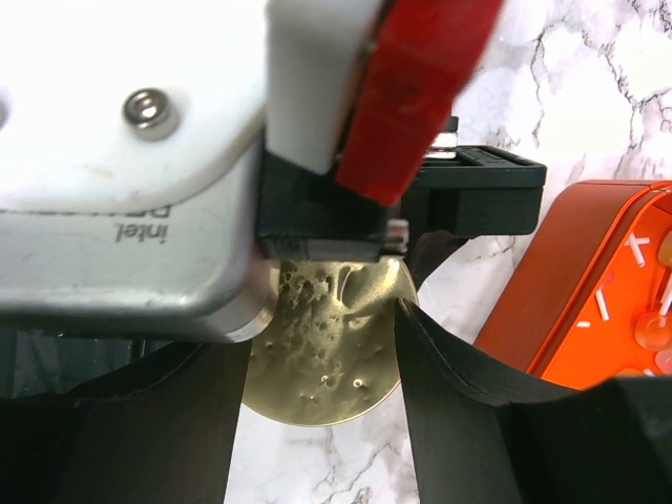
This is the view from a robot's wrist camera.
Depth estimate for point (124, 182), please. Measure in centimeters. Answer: 4.1
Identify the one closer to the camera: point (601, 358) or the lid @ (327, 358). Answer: lid @ (327, 358)
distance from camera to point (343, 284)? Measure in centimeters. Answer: 14.7
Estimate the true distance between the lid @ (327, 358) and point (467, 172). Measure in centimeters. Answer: 8.8
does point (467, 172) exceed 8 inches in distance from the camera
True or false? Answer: false
